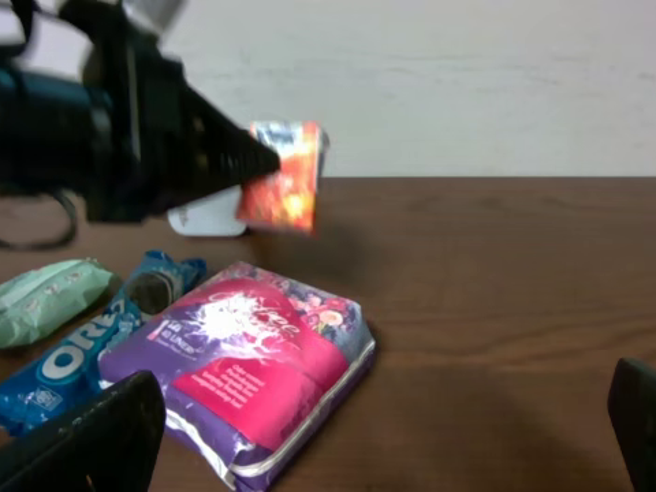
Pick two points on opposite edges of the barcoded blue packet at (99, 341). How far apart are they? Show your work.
Actual size ≈ 18.0 cm
Opposite edges: (2, 426), (195, 259)
Apparent size = √((195 - 2)² + (426 - 259)²) = 255 px
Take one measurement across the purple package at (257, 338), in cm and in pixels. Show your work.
Actual size ≈ 12.0 cm
Opposite edges: (174, 435), (303, 285)
Apparent size = √((303 - 174)² + (435 - 285)²) = 198 px
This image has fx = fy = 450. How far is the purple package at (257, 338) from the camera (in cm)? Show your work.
Depth = focal length · actual size / apparent size = 450 · 12.0 / 198 = 27.3 cm
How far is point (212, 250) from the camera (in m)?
0.46
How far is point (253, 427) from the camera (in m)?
0.22
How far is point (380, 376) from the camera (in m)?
0.31
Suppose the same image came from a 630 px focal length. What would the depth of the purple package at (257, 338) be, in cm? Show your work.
Depth = focal length · actual size / apparent size = 630 · 12.0 / 198 = 38.2 cm
